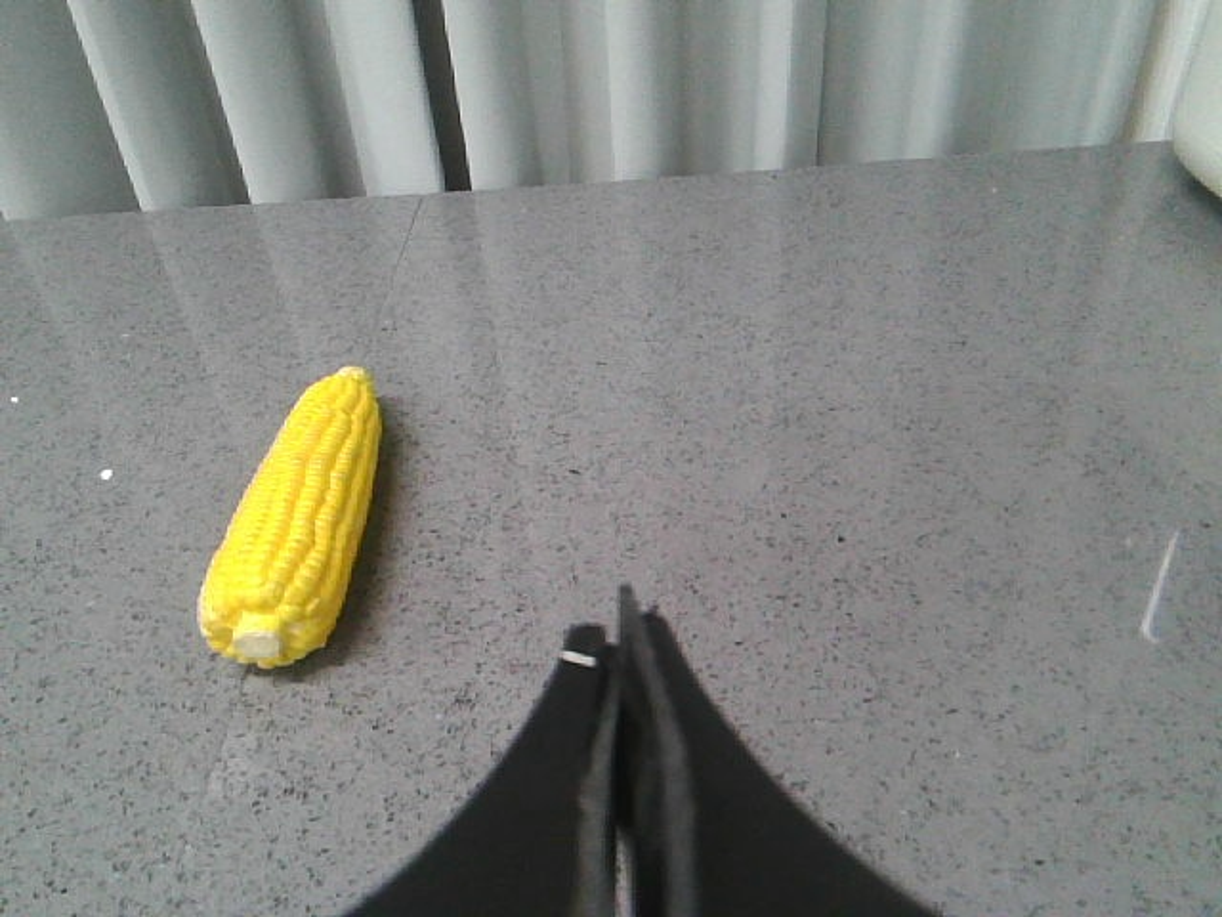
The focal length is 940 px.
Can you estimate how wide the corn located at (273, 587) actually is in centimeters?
4.8 cm.
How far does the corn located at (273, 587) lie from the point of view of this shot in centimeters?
33.3 cm.
